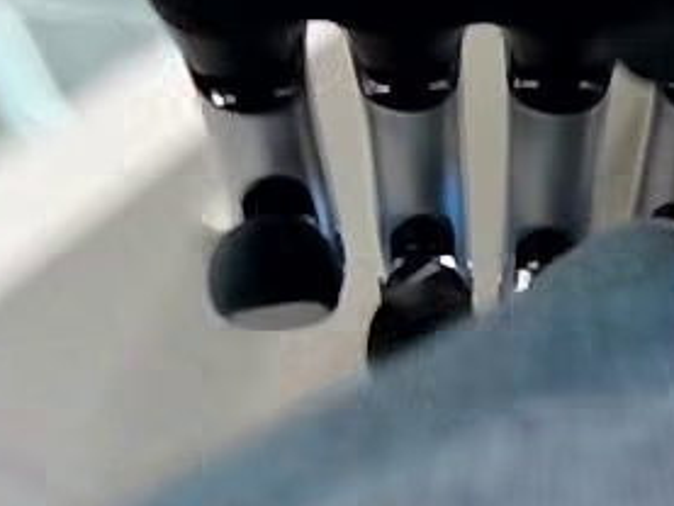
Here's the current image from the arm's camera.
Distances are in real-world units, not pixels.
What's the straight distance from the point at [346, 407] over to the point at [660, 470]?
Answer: 3.6 centimeters
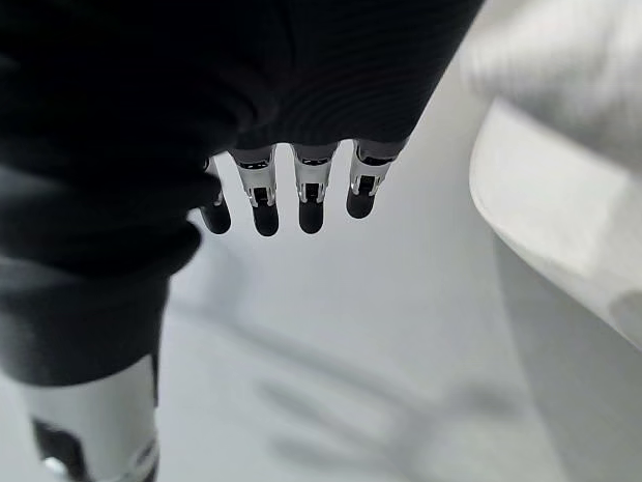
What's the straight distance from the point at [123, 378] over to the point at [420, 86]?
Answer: 10.1 centimeters
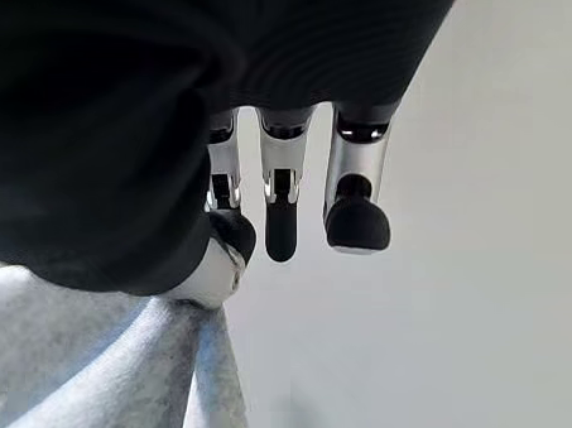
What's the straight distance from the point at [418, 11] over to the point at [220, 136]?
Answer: 8.0 centimeters
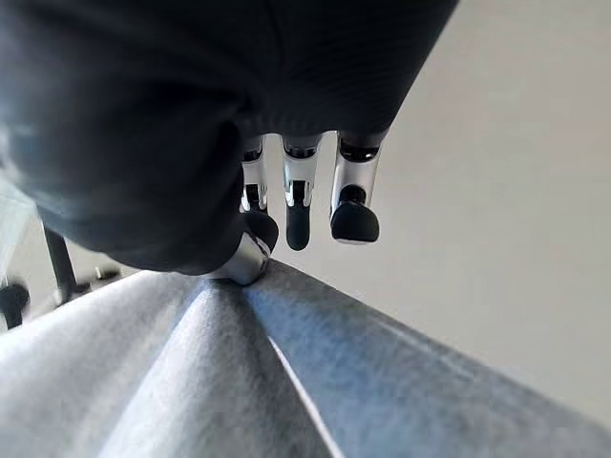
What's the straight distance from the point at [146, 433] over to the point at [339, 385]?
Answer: 4.2 centimeters
